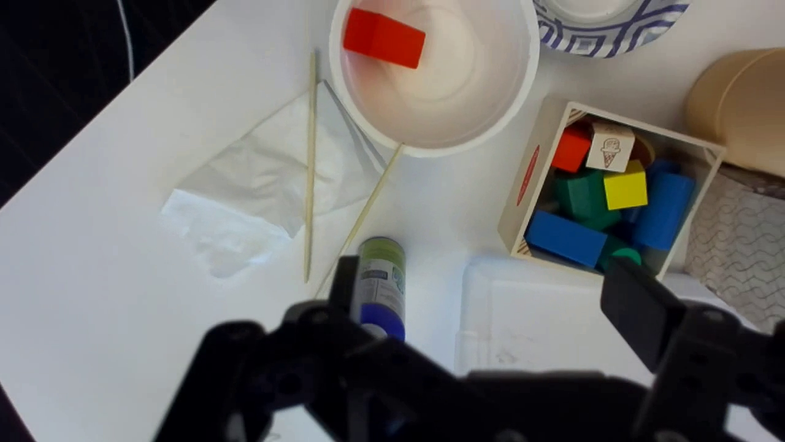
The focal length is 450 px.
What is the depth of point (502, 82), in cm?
35.6
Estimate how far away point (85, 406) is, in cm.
51.3
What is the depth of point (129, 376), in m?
0.50
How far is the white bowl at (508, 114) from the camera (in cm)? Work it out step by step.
Actual size ≈ 14.8 cm
Edges: (332, 78), (534, 78)
Apparent size = 534 − 332 = 202 px
Distance = focal length × actual size / apparent size = 450 × 14.8 / 202 = 33.0 cm
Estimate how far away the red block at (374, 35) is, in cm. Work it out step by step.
Actual size ≈ 6.2 cm
Edges: (345, 27), (422, 48)
Apparent size = √((422 − 345)² + (48 − 27)²) = 80 px
Distance = focal length × actual size / apparent size = 450 × 6.2 / 80 = 34.9 cm
